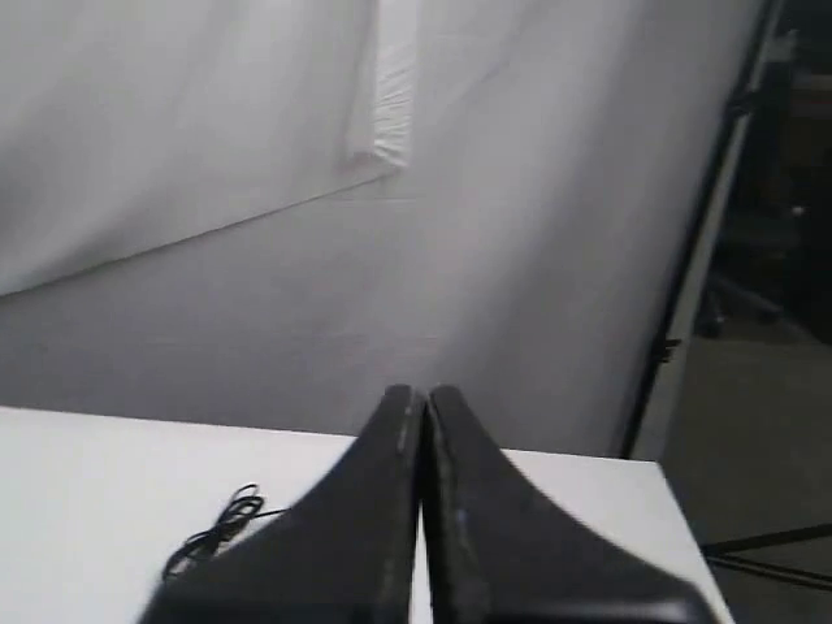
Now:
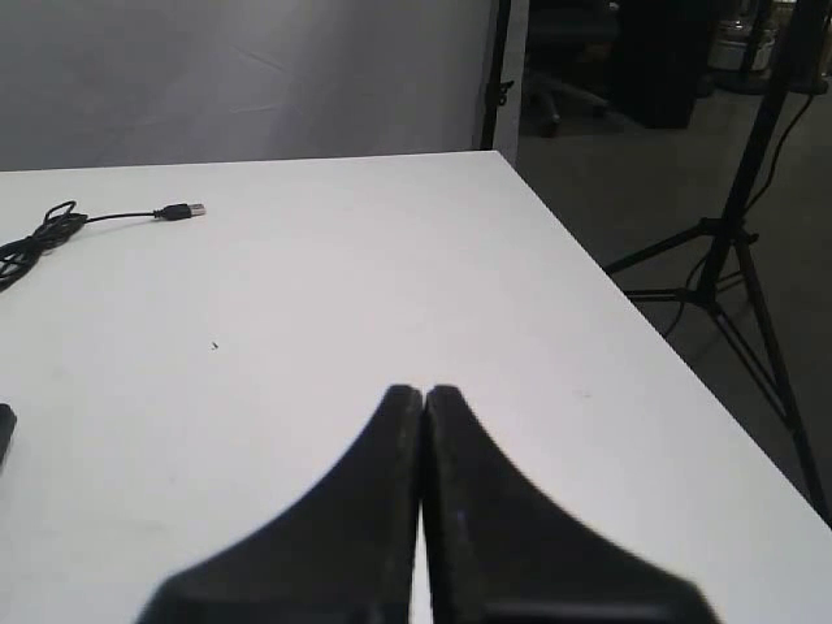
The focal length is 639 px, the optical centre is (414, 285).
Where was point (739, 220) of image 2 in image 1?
out of view
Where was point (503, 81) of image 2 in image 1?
[670, 338]
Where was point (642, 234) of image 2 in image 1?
[814, 477]
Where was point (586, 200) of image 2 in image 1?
[750, 422]
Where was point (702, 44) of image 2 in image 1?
out of view
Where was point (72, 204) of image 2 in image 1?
[255, 487]
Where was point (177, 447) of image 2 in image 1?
out of view
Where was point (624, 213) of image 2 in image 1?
[794, 446]
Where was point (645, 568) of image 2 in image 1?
on the gripper
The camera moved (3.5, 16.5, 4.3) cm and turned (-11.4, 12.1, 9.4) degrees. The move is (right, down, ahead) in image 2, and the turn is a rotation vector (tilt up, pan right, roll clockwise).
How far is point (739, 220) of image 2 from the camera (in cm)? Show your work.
Same point in image 1: out of view, so can't triangulate
Depth by eye ≈ 124.5 cm
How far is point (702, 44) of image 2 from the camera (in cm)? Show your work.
Same point in image 1: out of view, so can't triangulate
Depth by eye ≈ 281.6 cm
